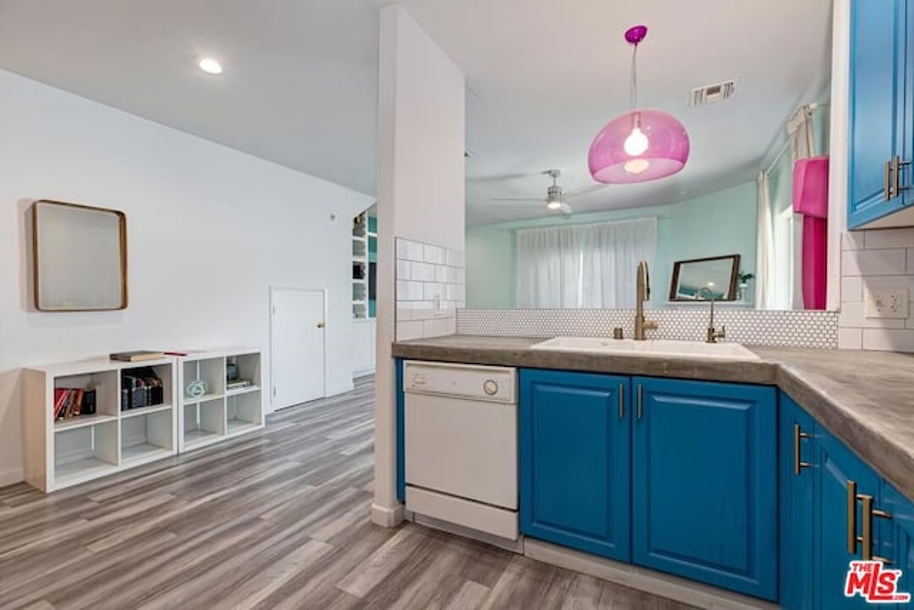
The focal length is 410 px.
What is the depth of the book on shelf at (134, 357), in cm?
288.4
